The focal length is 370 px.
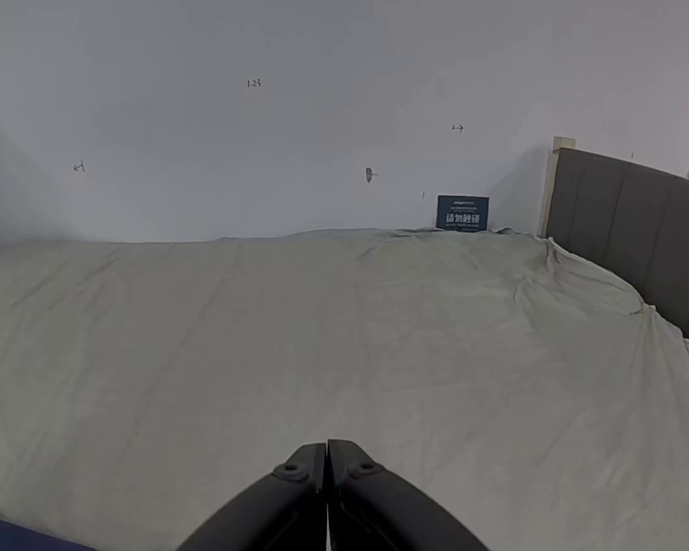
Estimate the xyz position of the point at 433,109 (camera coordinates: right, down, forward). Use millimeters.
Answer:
(269, -501, 1027)

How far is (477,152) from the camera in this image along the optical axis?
1082 millimetres

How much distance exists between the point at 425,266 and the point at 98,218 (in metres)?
1.093

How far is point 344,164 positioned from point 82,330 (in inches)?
32.76

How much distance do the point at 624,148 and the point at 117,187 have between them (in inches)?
71.35

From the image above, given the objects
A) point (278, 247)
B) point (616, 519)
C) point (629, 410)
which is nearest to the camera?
point (616, 519)

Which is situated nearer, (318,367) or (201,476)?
(201,476)

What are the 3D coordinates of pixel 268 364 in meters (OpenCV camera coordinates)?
(-0.111, 0.130, 0.520)

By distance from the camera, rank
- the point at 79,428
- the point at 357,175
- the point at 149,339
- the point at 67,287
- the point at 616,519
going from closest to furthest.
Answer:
1. the point at 616,519
2. the point at 79,428
3. the point at 149,339
4. the point at 67,287
5. the point at 357,175

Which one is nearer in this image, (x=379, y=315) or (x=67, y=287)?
(x=379, y=315)

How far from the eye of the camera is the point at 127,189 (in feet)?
3.503

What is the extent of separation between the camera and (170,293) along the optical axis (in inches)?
28.46

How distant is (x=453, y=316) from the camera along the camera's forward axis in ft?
2.110

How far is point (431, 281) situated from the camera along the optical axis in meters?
0.777

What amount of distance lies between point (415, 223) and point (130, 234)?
38.06 inches

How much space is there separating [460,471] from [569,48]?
4.250ft

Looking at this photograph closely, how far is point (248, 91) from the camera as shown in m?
0.978

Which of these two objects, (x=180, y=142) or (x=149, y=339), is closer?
(x=149, y=339)

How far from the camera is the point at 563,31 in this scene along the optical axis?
911 millimetres

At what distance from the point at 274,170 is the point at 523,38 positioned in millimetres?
906

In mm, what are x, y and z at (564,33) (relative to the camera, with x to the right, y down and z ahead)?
(732, -805, 913)

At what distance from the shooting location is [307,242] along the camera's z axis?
1.025m

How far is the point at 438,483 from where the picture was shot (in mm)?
342
